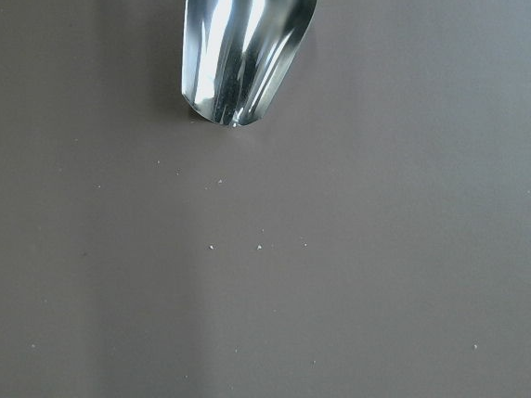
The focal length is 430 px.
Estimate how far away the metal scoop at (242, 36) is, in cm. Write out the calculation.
Physical size ≈ 8.9 cm
Edges: (184, 32), (300, 41)
Size in the image = √((300 − 184)² + (41 − 32)²) = 116 px
Distance from the camera = focal length × physical size / size in the image = 430 × 8.9 / 116 = 33.0 cm
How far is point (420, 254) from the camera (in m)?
0.35
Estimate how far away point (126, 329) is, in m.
0.36
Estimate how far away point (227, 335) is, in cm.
35.5
